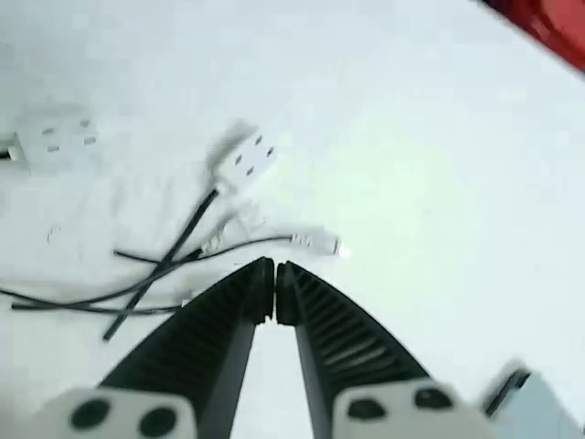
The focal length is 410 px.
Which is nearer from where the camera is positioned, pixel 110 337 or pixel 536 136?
pixel 110 337

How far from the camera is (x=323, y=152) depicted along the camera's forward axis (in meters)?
0.358

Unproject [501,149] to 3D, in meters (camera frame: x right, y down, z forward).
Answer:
(0.219, -0.065, 0.426)

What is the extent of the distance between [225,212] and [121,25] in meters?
0.160

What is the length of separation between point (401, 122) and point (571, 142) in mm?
222

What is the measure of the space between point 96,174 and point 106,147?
0.81 inches

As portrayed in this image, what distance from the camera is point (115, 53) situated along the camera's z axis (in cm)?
30.9

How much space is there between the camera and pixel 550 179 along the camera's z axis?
44.7 cm

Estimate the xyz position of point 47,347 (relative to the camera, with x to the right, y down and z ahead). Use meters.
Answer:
(-0.160, 0.089, 0.277)

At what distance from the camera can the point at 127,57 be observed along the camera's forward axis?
312mm

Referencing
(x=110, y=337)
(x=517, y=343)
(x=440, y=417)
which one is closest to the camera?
(x=440, y=417)

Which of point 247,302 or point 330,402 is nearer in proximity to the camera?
point 330,402

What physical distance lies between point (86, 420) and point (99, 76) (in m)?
0.290

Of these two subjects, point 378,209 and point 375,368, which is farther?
point 378,209

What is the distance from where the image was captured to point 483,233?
1.346 ft

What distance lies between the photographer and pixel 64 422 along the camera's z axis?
0.068 meters

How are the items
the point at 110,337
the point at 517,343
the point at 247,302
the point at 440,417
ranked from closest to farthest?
the point at 440,417 → the point at 247,302 → the point at 110,337 → the point at 517,343

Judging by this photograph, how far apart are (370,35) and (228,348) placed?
36.1 cm

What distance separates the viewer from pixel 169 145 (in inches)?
12.46

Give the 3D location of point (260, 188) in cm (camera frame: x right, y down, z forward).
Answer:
(-2.1, -2.0, 33.7)

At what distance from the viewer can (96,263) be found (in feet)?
0.958

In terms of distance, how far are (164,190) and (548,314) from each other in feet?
1.316

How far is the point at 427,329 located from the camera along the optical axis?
1.248ft
